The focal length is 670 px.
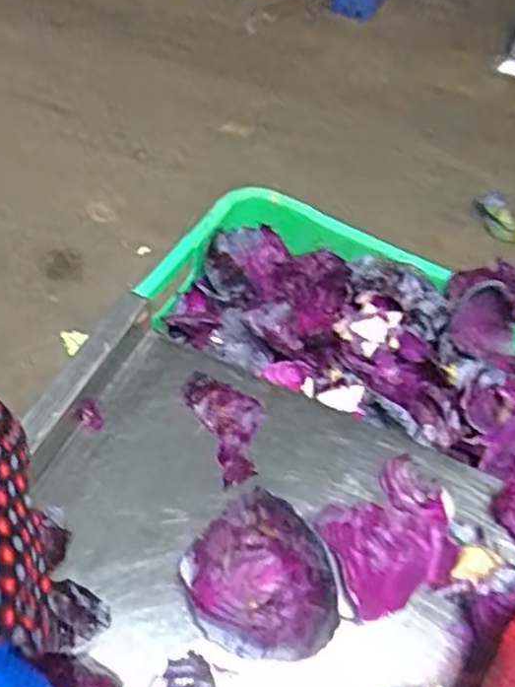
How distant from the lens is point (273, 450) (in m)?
0.49

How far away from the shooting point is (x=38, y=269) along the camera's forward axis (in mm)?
1631

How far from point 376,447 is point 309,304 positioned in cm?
39.2

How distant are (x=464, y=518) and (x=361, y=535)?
3.07 inches

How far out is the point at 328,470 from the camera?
48.8 cm

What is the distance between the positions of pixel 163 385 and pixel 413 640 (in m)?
0.25

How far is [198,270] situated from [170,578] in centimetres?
55.2

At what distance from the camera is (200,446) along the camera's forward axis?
1.603ft

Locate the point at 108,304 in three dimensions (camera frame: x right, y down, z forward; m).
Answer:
(-0.350, -0.091, 1.574)

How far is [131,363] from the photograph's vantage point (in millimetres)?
532

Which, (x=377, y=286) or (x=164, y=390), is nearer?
(x=164, y=390)

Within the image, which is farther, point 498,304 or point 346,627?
point 498,304

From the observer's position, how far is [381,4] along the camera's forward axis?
230.1 centimetres

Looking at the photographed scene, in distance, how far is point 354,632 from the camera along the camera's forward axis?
43.5cm

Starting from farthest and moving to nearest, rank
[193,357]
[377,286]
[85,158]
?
[85,158]
[377,286]
[193,357]

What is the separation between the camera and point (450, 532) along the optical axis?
0.46m

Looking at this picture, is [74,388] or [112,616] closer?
[112,616]

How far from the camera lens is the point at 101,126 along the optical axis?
2.04 m

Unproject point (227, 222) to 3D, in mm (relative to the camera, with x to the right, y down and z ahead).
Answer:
(-44, -172, 991)

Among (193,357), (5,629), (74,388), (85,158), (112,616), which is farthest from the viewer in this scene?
(85,158)

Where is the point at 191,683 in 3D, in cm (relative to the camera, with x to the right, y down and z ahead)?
(-3.9, 20.3, 38.3)

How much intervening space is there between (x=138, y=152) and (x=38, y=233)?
40.6cm

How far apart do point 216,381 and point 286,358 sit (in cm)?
29.2
